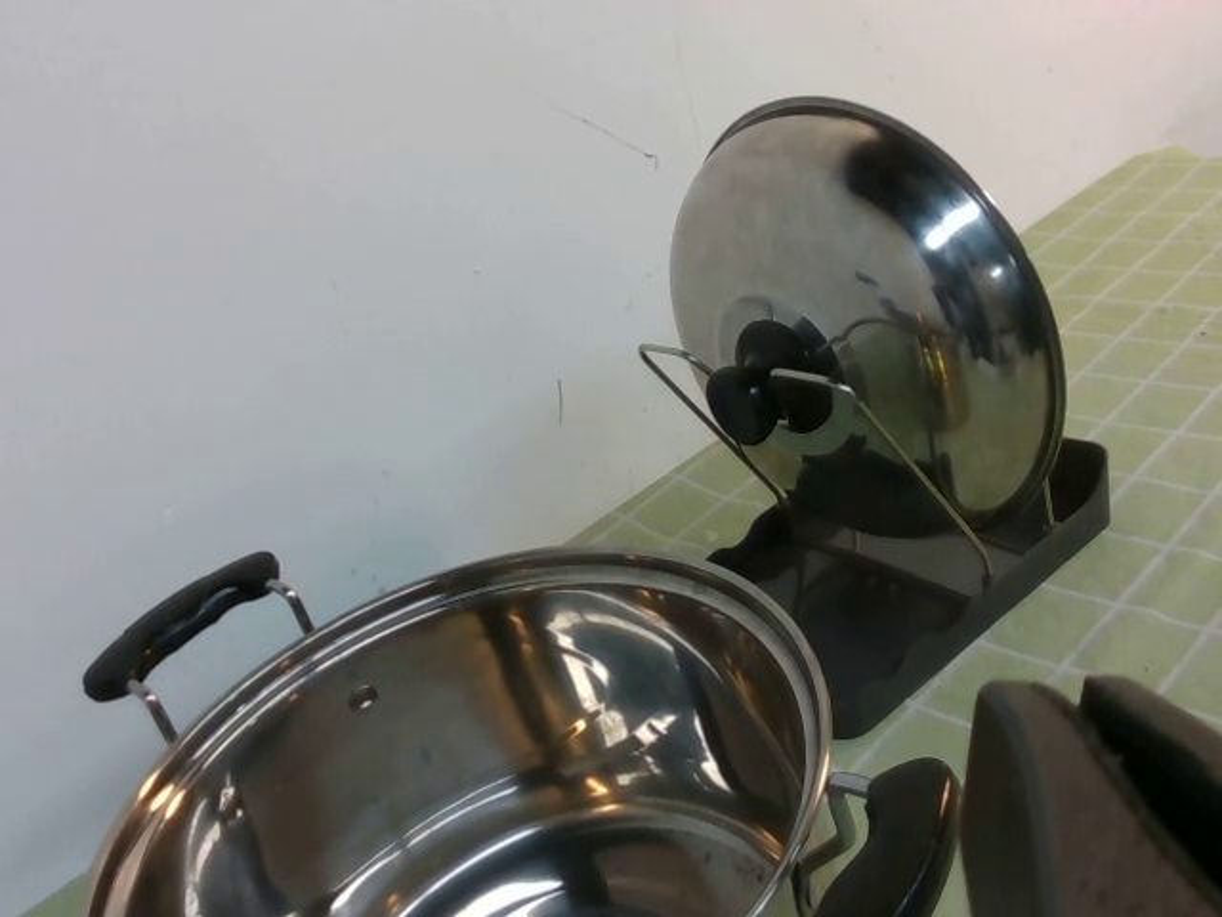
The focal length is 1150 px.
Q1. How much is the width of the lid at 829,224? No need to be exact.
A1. The real-world width of the lid at 829,224 is close to 10 centimetres.

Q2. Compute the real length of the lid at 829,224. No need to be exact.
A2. The estimated length of the lid at 829,224 is 20 centimetres.

